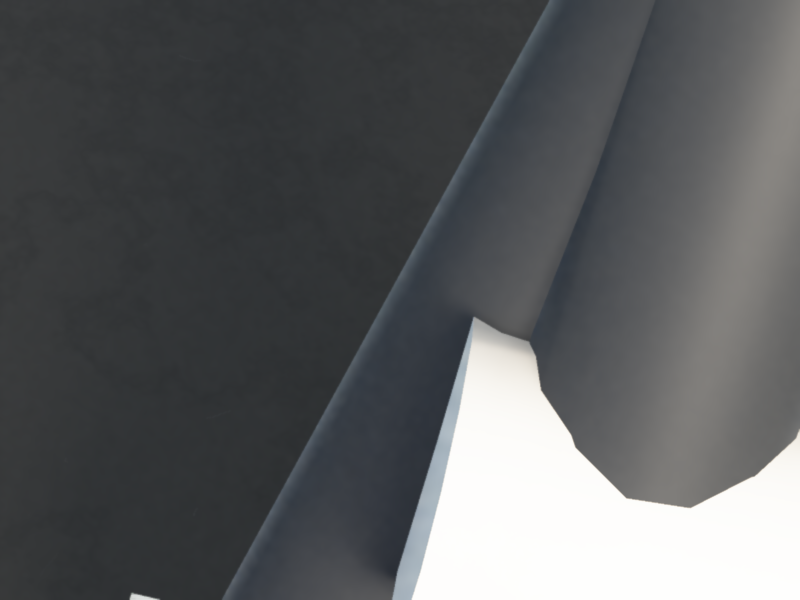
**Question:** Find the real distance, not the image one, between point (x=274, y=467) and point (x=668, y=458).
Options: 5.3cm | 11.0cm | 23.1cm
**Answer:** 23.1cm

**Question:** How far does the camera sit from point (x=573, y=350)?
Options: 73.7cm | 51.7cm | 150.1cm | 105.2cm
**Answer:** 51.7cm

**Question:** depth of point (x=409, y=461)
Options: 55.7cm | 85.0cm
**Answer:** 55.7cm

